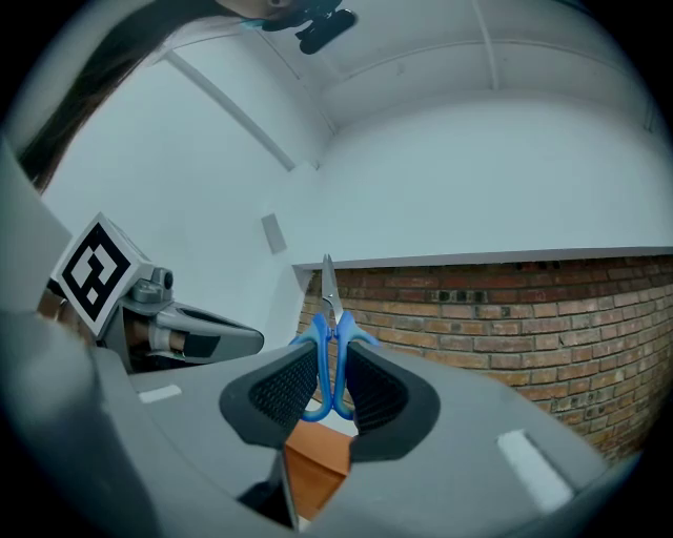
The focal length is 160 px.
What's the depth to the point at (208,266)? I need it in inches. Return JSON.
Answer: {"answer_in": 25.7}
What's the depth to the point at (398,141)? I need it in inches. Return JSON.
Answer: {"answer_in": 33.8}
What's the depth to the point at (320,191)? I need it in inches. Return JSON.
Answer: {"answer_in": 41.2}
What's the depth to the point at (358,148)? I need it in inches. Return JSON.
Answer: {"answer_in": 41.6}
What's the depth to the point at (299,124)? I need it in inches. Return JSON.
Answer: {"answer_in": 41.8}
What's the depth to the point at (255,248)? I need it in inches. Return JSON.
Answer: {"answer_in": 33.6}
